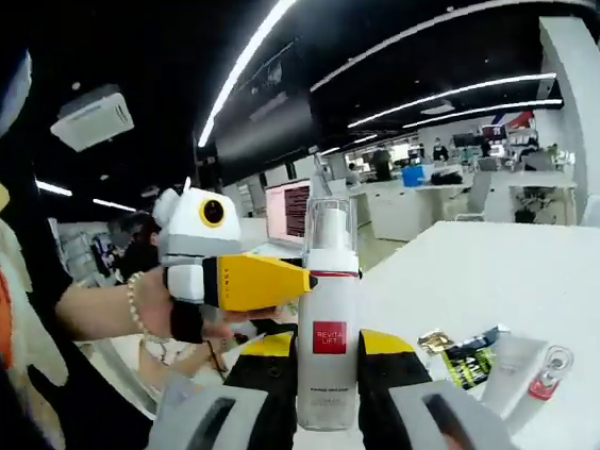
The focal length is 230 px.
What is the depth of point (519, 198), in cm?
263.0
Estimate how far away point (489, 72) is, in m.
2.65
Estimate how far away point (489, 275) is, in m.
0.55
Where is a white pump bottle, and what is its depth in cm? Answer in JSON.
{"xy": [328, 338], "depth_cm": 9.1}
